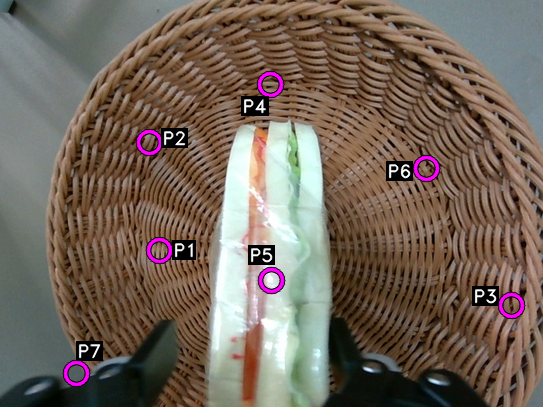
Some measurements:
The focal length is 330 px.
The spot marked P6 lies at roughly 201 millimetres from the camera.
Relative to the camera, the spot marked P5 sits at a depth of 135 millimetres.
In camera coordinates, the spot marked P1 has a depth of 249 millimetres.
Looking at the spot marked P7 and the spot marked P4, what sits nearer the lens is the spot marked P4.
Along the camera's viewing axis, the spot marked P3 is 162 millimetres out.
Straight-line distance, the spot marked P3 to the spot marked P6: 85 millimetres.
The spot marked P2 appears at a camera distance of 238 millimetres.
